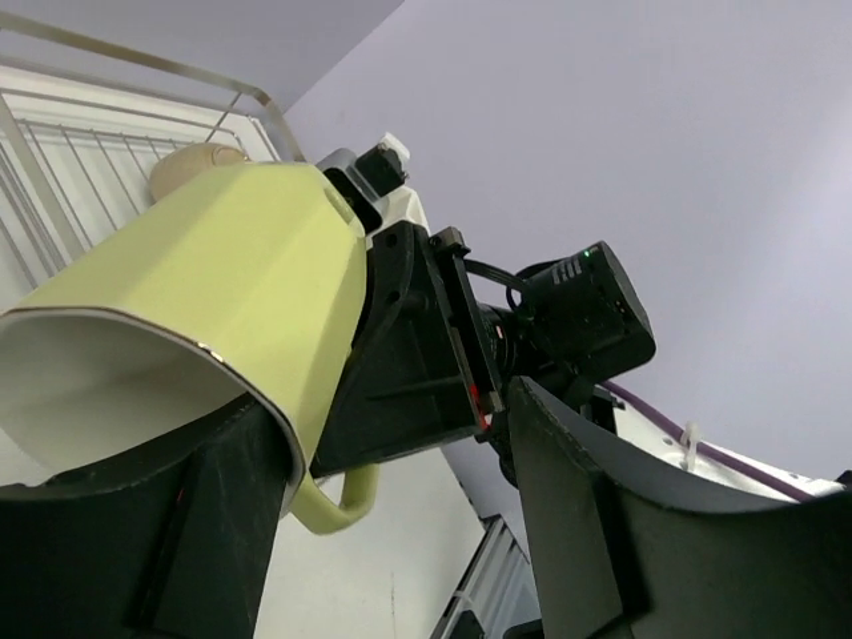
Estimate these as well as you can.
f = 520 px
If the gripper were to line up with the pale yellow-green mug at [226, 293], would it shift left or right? Left.
